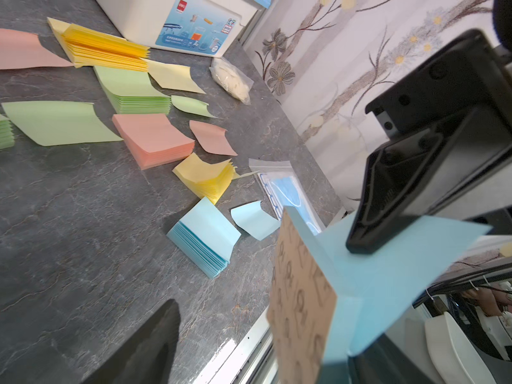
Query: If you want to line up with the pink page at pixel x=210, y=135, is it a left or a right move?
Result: left
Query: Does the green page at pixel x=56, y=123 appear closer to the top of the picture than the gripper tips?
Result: yes
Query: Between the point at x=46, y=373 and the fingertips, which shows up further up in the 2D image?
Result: the fingertips
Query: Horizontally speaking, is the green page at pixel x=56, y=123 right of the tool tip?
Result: no
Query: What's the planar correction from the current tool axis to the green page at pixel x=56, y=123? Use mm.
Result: left 214, up 45
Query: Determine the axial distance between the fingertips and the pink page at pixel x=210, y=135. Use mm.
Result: 337
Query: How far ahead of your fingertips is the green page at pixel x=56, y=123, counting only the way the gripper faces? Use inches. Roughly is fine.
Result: 7
